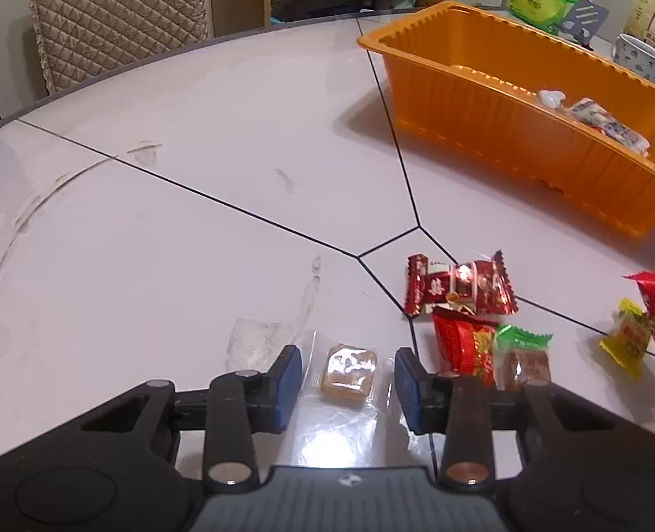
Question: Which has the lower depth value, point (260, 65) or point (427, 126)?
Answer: point (427, 126)

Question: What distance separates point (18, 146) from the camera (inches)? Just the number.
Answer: 11.3

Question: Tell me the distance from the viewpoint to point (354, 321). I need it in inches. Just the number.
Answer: 7.6

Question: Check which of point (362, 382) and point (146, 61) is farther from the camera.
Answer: point (146, 61)

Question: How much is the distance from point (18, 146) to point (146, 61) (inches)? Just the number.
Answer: 6.8

